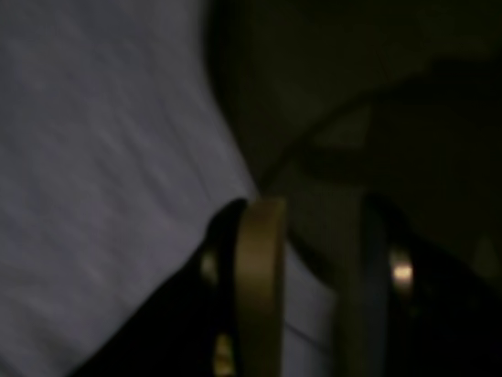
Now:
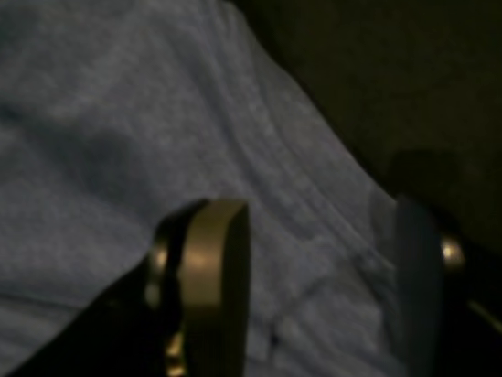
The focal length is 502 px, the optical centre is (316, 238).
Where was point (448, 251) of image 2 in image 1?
on the gripper
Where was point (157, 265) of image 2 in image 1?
on the gripper
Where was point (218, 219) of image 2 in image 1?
on the gripper
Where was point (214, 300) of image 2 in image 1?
on the gripper
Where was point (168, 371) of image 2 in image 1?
on the gripper
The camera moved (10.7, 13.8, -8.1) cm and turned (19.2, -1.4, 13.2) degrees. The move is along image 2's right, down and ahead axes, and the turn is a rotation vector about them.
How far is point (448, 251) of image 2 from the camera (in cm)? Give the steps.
In image 1: it moves with the camera, so can't triangulate
Depth by eye ≈ 8.1 cm
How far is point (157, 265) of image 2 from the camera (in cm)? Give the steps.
In image 1: it moves with the camera, so can't triangulate
Depth by eye ≈ 7.7 cm
